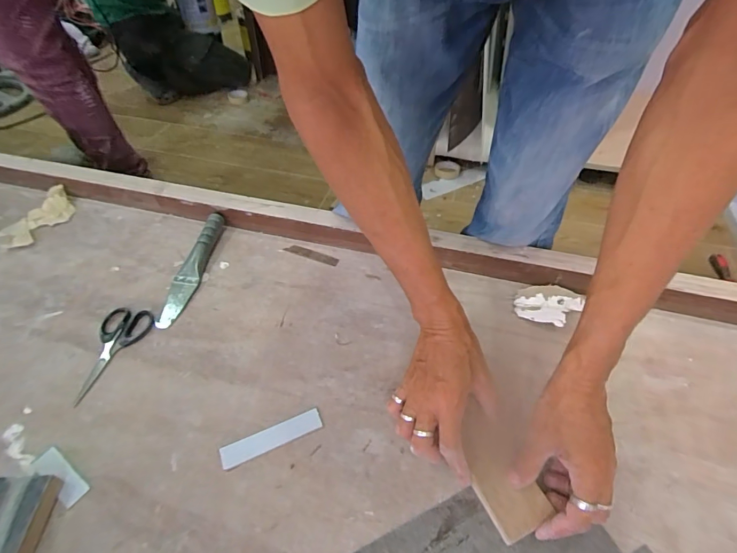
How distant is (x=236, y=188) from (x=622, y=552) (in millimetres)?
1264

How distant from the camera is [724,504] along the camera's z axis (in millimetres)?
389

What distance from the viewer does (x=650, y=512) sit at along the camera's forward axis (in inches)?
15.16

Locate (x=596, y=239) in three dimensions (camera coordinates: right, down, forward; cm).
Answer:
(68.8, -11.2, 120.6)

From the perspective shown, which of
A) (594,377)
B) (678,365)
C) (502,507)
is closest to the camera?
(594,377)

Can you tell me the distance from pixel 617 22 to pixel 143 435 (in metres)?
0.629

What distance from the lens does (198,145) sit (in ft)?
5.112

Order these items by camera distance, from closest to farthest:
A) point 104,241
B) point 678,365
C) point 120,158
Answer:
point 678,365 < point 104,241 < point 120,158

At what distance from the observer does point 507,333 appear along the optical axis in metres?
0.529

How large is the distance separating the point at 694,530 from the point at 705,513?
0.022 m

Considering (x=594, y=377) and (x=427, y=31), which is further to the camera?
(x=427, y=31)

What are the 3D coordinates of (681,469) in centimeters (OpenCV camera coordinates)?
(32.3, 20.0, 41.2)

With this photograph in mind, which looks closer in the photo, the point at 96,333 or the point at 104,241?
the point at 96,333

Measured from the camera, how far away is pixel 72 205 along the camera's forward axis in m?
0.700

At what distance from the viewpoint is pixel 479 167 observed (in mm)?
1381

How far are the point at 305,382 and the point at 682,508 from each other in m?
0.403

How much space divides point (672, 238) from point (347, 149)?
9.67 inches

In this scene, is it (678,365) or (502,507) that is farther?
(678,365)

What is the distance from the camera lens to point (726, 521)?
379mm

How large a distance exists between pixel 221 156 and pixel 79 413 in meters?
1.197

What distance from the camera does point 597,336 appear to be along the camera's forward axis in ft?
1.047

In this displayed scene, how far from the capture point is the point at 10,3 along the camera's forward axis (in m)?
0.850

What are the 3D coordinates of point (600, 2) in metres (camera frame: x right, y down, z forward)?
(0.209, -0.247, 0.361)
